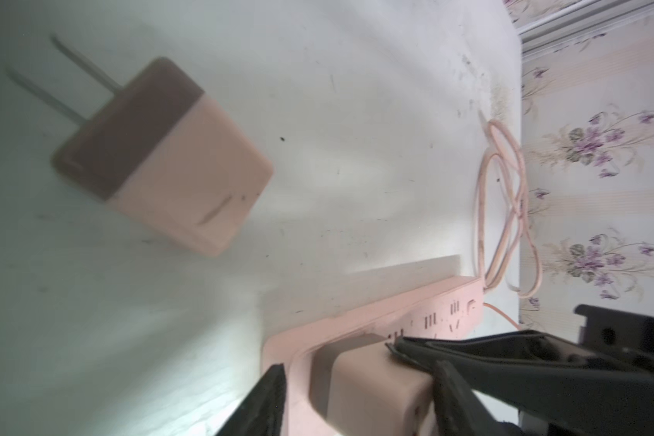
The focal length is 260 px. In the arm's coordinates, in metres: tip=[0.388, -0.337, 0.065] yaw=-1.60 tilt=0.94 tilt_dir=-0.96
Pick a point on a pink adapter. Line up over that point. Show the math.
Pink adapter: pixel (371, 402)
Going straight down, the gripper lands at: (356, 374)
Gap right in the picture: about -0.003 m
Gap up in the picture: about -0.004 m
Picture right, in the arm's axes = (cos(yaw), sin(yaw)) = (cos(-1.60), sin(-1.60)) = (-0.029, -1.000)
Picture up, in the arm's axes = (-sin(yaw), cos(yaw)) = (1.000, -0.029)
Move = gap right * picture right + gap up * picture up = -0.003 * (-0.029, -1.000) + (-0.004) * (1.000, -0.029) = (-0.004, 0.003) m
New position = tip + move = (0.388, -0.337) + (-0.004, 0.003) = (0.384, -0.334) m
Length of the move = sqrt((-0.004)^2 + 0.003^2) = 0.005 m
Lined up before the move (within 0.02 m)? 0.005 < 0.02, so yes
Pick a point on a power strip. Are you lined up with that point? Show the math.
Power strip: pixel (416, 314)
Going straight down, the gripper lands at: (356, 374)
Gap right in the picture: about 0.078 m
Gap up in the picture: about 0.001 m
Picture right, in the arm's axes = (cos(yaw), sin(yaw)) = (cos(-1.60), sin(-1.60)) = (-0.029, -1.000)
Picture up, in the arm's axes = (-sin(yaw), cos(yaw)) = (1.000, -0.029)
Move = gap right * picture right + gap up * picture up = 0.078 * (-0.029, -1.000) + 0.001 * (1.000, -0.029) = (-0.001, -0.078) m
New position = tip + move = (0.388, -0.337) + (-0.001, -0.078) = (0.387, -0.415) m
Length of the move = sqrt((-0.001)^2 + (-0.078)^2) = 0.078 m
Lined up (within 0.02 m)? 0.078 >= 0.02, so no
